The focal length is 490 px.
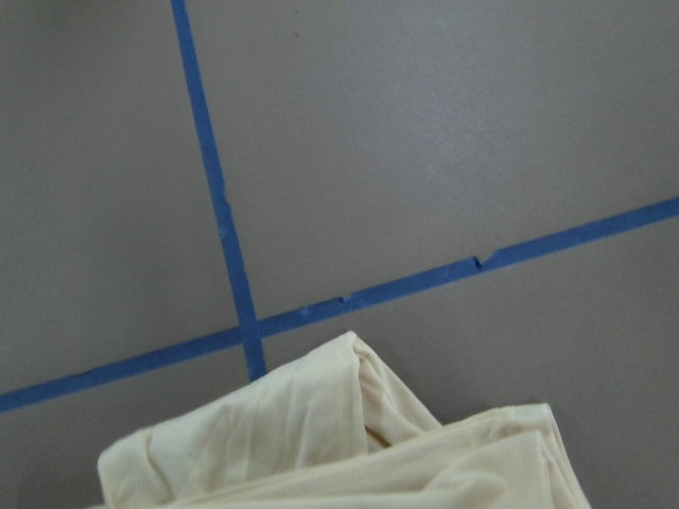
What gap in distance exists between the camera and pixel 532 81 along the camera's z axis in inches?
11.58

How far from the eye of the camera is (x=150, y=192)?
11.86 inches

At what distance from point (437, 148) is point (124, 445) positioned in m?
0.23

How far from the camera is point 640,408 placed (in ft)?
0.75

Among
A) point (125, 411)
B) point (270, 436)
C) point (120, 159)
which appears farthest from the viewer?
point (120, 159)

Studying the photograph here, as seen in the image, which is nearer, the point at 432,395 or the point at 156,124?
the point at 432,395

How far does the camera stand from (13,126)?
1.092 feet

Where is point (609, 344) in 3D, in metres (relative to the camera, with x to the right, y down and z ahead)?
(0.132, 0.045, 0.241)

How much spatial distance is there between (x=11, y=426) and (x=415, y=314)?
0.742ft

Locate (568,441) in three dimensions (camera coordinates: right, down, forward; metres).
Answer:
(0.106, 0.088, 0.229)

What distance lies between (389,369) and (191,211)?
0.15 m

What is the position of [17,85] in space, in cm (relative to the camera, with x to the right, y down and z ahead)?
(-22.8, -11.9, 34.5)

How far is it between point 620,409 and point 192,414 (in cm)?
20.3

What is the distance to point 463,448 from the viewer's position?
223 mm

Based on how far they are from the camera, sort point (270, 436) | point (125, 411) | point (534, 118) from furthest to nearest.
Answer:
1. point (534, 118)
2. point (125, 411)
3. point (270, 436)

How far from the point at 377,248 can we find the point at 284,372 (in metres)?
0.08

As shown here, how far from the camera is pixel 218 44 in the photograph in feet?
1.10

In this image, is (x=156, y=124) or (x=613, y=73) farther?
(x=156, y=124)

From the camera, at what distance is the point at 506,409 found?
0.23 metres

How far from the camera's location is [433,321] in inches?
10.01

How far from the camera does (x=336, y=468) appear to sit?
0.746ft

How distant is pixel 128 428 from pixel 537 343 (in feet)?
0.70
